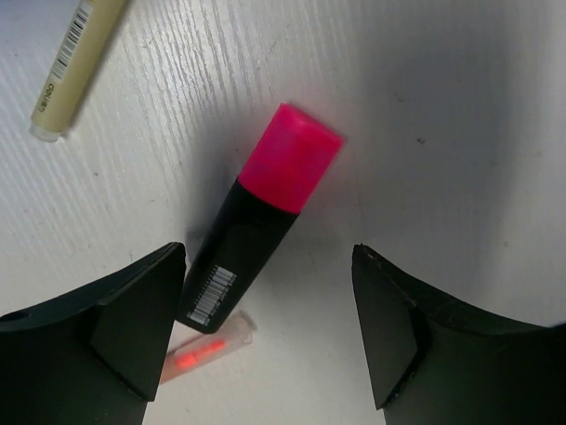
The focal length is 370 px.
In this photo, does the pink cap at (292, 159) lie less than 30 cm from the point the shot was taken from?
yes
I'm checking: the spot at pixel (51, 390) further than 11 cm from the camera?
no
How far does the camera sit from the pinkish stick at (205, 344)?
17.4 cm
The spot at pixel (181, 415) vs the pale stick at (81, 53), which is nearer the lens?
the pale stick at (81, 53)
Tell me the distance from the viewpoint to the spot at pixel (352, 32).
12.5 cm
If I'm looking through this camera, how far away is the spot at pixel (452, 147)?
13.9 cm
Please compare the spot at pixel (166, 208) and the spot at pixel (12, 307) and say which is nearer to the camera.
the spot at pixel (166, 208)
